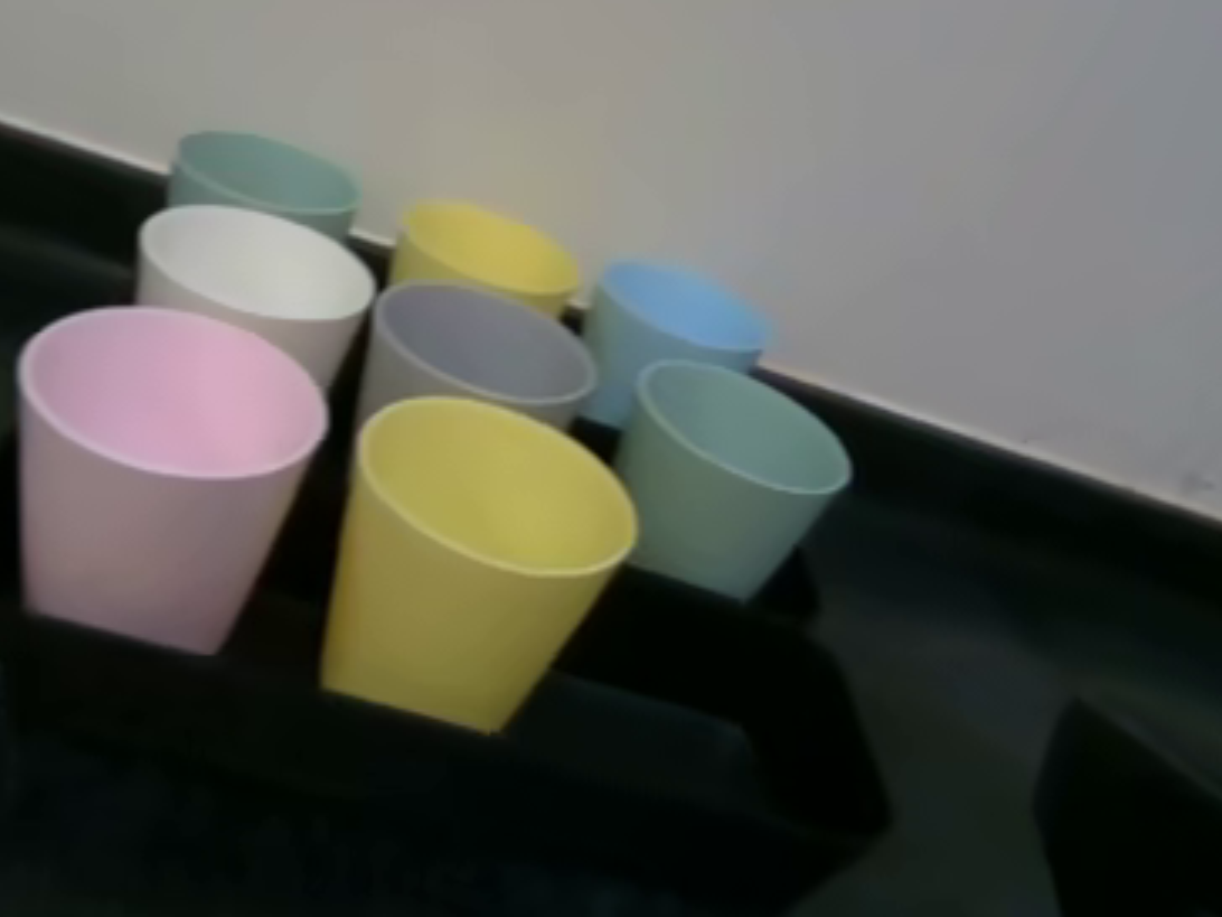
How wide is the pink cup near (x=172, y=411), for grasping purposes in mm? Reply in plain English. Maybe 65 millimetres.
Give your best guess for how wide the yellow cup near (x=495, y=522) is. Use mm. Reply in plain English. About 65 millimetres across.
Which one is deeper in the image, the grey cup near (x=464, y=344) or the pink cup near (x=172, y=411)? Reply in plain English. It's the grey cup.
What is the depth value of the tray near (x=726, y=720) in mm? Reply in plain English. About 363 millimetres.
